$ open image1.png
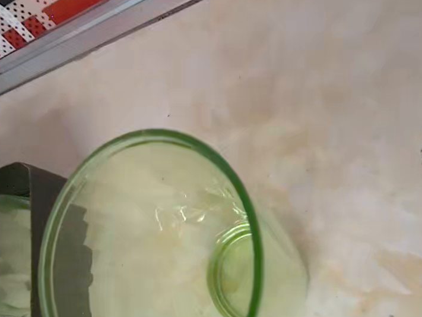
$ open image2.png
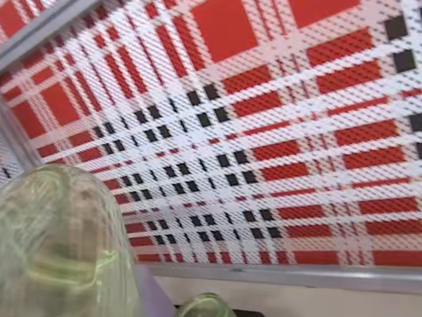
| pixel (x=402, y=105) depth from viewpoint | 47 centimetres |
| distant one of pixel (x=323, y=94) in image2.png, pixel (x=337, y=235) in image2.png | Pixel (x=337, y=235) in image2.png |
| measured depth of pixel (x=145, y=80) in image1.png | 33 centimetres |
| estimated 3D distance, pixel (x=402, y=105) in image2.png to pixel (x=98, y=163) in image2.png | 51 centimetres |
